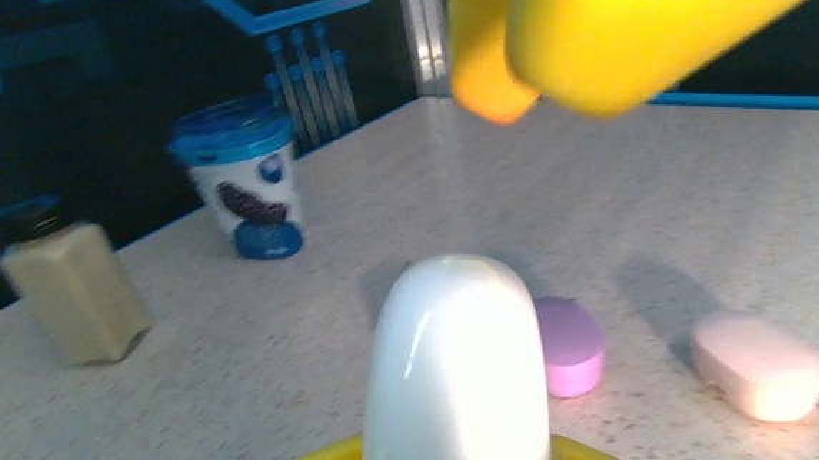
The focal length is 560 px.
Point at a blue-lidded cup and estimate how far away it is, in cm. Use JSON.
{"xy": [236, 195], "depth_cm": 41.2}
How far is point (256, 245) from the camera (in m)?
0.441
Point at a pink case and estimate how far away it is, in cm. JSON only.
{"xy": [756, 367], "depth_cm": 24.0}
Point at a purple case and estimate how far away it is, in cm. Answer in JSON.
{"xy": [569, 345], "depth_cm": 27.1}
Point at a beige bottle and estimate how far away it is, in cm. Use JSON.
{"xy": [70, 295], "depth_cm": 32.8}
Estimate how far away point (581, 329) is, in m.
0.277
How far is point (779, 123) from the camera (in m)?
0.537
